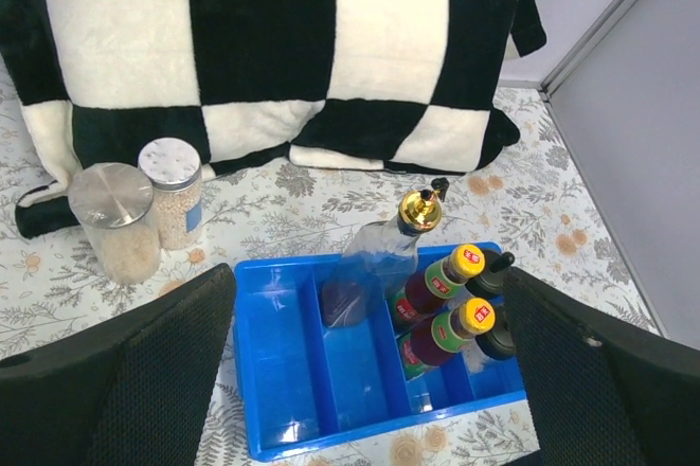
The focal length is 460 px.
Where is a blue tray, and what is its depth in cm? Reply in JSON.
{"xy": [286, 381], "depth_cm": 52.3}
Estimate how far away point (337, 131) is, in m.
0.626
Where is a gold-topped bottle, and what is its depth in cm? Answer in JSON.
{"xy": [381, 254], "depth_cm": 40.8}
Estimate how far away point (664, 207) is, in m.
0.804
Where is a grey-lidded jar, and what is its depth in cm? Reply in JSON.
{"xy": [117, 221], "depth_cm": 40.1}
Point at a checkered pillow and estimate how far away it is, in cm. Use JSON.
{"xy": [275, 53], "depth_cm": 50.4}
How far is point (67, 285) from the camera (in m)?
0.501
